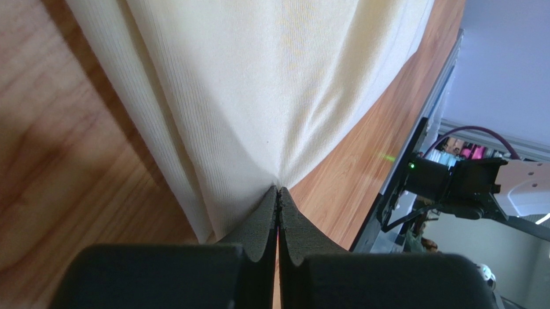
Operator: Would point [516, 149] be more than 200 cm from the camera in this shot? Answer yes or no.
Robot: no
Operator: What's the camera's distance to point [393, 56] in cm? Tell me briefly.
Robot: 22.5 cm, roughly.
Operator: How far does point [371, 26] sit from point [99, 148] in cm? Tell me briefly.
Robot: Approximately 16.6 cm.
